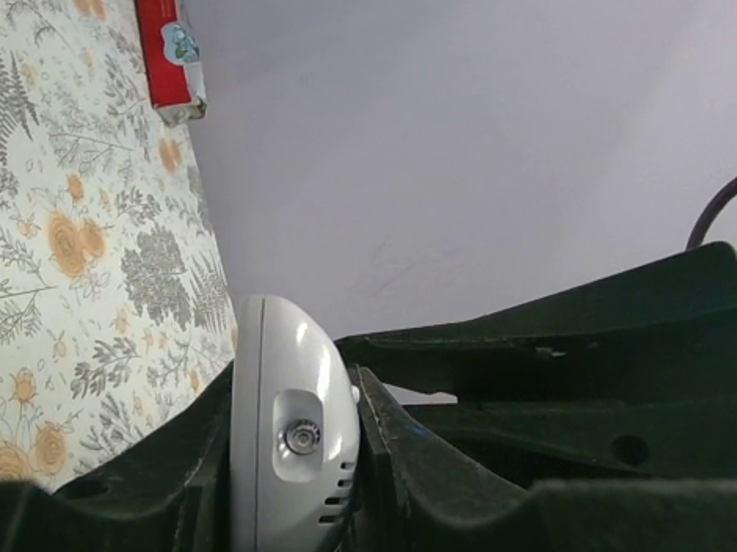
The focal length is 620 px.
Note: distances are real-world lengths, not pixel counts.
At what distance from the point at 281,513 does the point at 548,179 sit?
76.6cm

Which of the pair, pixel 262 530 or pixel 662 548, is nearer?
pixel 662 548

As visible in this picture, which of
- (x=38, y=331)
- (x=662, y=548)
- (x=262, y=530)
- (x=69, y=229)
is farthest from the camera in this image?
(x=69, y=229)

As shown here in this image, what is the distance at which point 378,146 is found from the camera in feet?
2.650

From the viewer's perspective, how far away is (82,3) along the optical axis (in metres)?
0.527

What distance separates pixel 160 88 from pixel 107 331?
0.339m

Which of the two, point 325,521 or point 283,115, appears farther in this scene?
point 283,115

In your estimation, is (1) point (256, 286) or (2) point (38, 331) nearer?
(2) point (38, 331)

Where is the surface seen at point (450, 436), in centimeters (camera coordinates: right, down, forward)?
(2.2, 4.3, 16.5)

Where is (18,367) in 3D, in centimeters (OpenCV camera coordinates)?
(-19.0, 4.9, 31.4)

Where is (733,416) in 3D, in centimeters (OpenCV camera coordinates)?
(9.4, 3.7, 16.6)

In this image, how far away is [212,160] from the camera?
32.28 inches

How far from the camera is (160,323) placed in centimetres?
52.7

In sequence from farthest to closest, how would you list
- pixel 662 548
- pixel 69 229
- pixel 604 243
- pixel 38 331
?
pixel 604 243 > pixel 69 229 > pixel 38 331 > pixel 662 548

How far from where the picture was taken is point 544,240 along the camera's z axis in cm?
79.6

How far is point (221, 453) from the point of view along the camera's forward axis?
8.9 cm

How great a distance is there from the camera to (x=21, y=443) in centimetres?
29.9

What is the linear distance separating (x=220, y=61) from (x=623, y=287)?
2.442ft

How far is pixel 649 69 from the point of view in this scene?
0.784m

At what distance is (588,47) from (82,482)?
0.834 meters

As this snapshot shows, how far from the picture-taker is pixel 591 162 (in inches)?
31.12

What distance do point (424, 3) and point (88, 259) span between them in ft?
1.870

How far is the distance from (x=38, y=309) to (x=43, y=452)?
84mm
